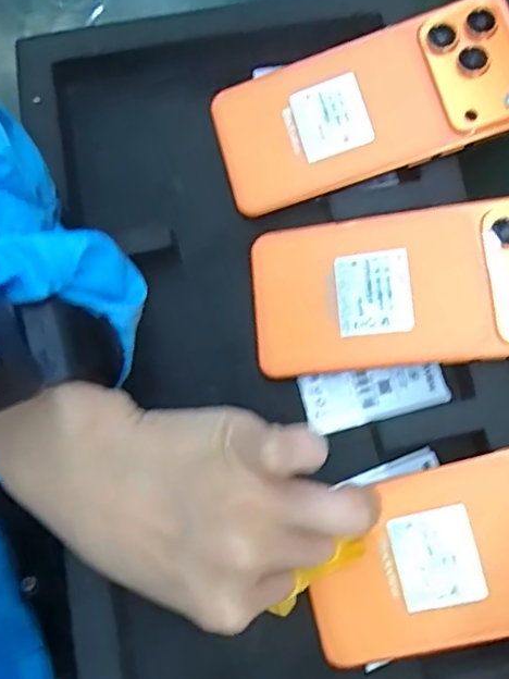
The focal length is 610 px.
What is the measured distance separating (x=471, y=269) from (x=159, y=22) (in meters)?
0.217

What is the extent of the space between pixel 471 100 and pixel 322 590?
0.251 m

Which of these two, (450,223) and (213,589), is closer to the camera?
(213,589)

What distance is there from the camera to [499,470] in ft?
0.906

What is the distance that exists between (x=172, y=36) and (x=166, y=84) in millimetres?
25

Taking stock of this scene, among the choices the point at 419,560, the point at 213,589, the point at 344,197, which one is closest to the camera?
the point at 213,589

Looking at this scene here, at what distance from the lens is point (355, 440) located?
31.2 cm

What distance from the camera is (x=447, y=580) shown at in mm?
275

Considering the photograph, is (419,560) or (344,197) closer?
(419,560)

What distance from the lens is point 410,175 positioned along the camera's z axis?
1.013 feet

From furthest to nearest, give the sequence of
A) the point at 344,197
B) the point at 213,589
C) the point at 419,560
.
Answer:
the point at 344,197
the point at 419,560
the point at 213,589

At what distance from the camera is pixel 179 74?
1.117 feet

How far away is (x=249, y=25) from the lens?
0.335 m

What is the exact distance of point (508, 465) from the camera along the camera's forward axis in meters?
0.275

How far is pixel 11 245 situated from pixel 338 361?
0.157m

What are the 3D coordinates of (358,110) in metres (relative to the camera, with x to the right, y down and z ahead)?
(0.055, -0.121, 0.314)

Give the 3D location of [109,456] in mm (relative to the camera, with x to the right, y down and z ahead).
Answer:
(-53, 42, 228)

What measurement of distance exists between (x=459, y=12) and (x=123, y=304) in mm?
227

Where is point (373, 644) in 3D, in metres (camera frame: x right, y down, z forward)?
(0.055, 0.139, 0.280)

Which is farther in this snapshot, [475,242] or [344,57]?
[344,57]

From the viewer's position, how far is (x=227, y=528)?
0.215 meters

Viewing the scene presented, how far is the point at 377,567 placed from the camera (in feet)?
0.933

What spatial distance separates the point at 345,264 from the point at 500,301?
7.8 cm
